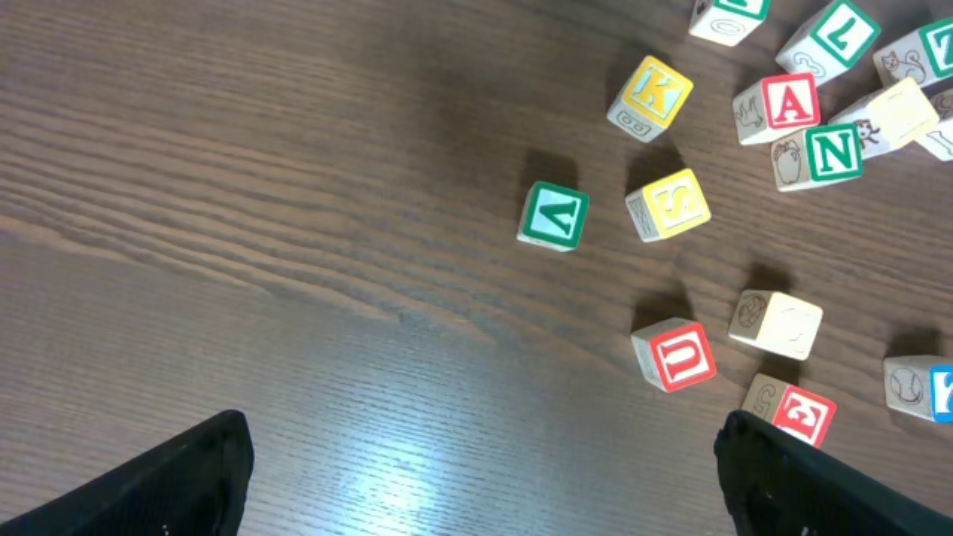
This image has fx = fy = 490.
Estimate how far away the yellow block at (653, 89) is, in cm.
27.2
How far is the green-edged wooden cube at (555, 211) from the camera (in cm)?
25.7
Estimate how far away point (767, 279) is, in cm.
28.9
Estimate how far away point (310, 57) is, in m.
0.29
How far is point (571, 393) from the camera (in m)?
0.29
